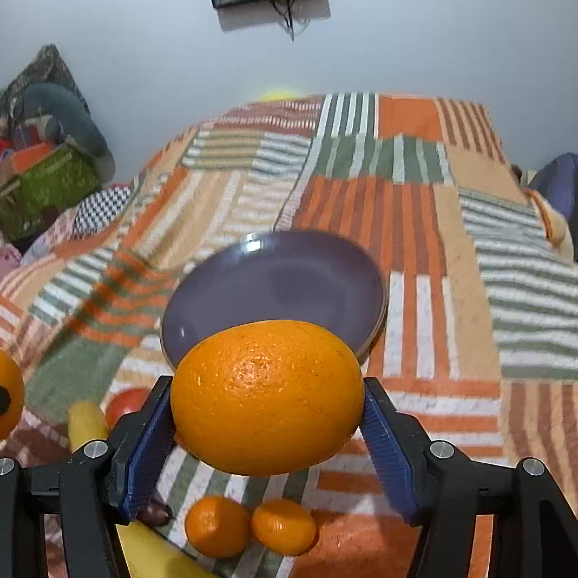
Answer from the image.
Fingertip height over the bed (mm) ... 79
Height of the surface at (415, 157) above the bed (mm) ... 23
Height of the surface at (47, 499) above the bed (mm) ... 133
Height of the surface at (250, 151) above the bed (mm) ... 43
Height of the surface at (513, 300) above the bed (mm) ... 0
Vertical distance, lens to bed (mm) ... 192
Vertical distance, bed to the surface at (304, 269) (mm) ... 0
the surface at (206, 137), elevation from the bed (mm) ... 68
